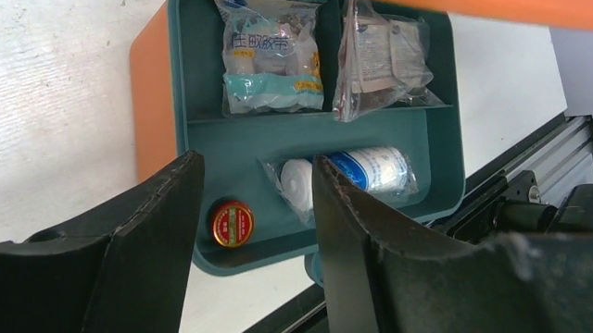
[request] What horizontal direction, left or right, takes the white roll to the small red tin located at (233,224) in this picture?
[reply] Left
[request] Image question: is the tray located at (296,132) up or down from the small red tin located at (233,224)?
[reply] Up
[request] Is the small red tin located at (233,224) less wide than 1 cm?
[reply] No
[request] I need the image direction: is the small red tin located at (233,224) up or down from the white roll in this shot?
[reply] Down
